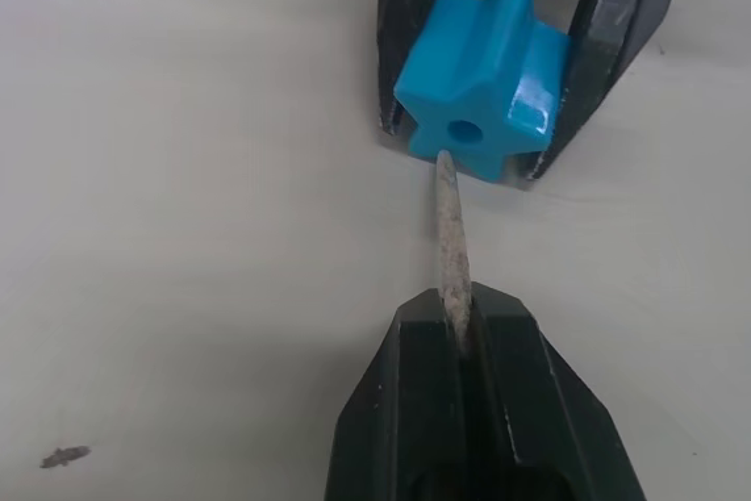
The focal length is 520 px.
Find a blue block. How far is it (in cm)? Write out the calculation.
Position in the image: (479, 84)
Opposite edges: (414, 44), (559, 95)
Size in pixels = sqrt((559 - 414)^2 + (95 - 44)^2) = 154 px
Actual size: about 3.0 cm
Depth = focal length * actual size / size in pixels = 520 * 3.0 / 154 = 10.1 cm
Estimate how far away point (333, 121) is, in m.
0.118
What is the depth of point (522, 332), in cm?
7.1
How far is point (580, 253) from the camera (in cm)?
11.0
